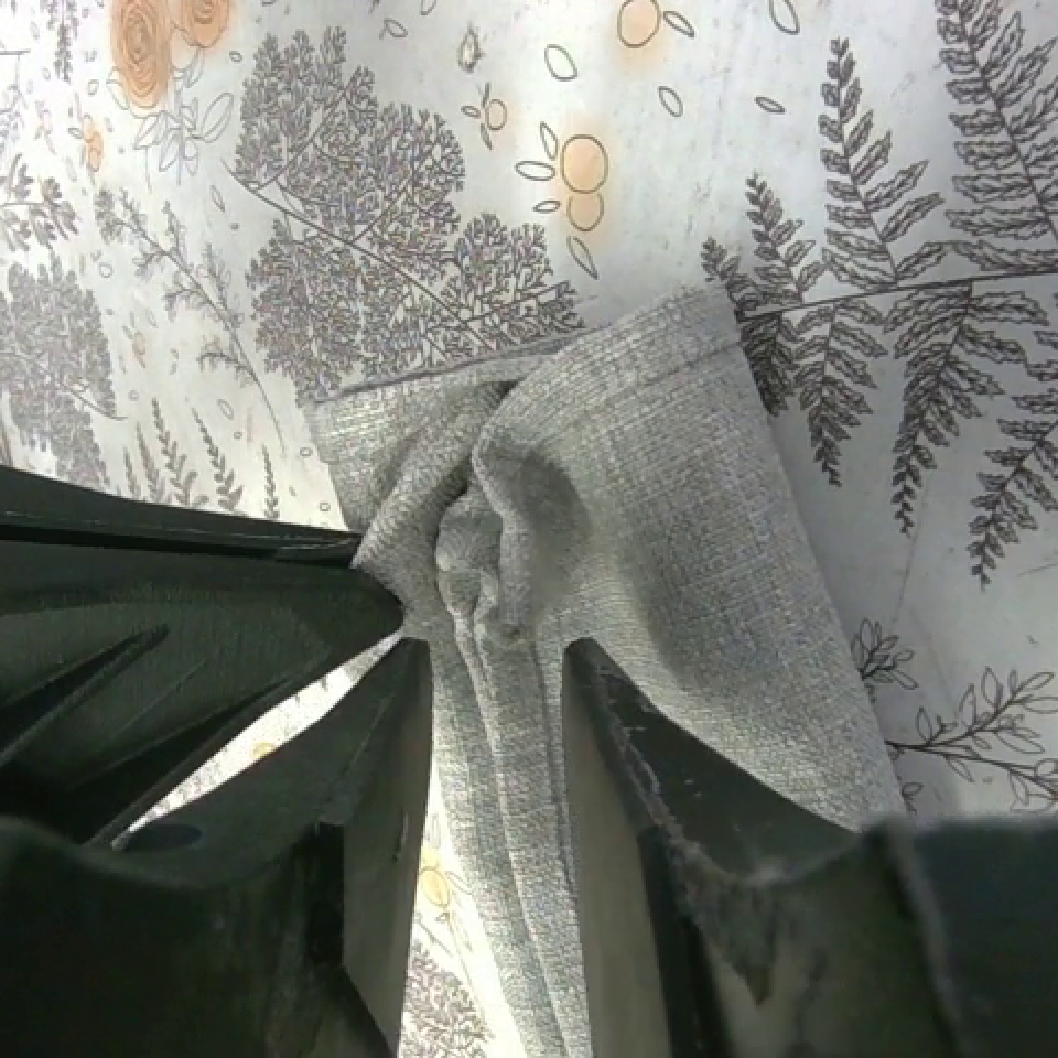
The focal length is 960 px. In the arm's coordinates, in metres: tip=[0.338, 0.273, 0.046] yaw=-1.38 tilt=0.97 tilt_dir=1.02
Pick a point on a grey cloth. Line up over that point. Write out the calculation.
Grey cloth: at (565, 486)
Spot straight below the gripper: (499, 655)
Offset right in the image ~ 0.007 m
Offset up in the image ~ 0.027 m
Image right, in the arm's axes = (cos(yaw), sin(yaw)) = (cos(-1.38), sin(-1.38)) = (0.190, -0.982)
Image up, in the arm's axes = (-sin(yaw), cos(yaw)) = (0.982, 0.190)
Move = offset right * image right + offset up * image up = 0.007 * (0.190, -0.982) + 0.027 * (0.982, 0.190) = (0.028, -0.002) m
New position = tip + move = (0.338, 0.273) + (0.028, -0.002) = (0.366, 0.271) m
Length of the move = sqrt(0.028**2 + (-0.002)**2) = 0.028 m
Lined up before the move (within 0.02 m)? 0.028 >= 0.02, so no
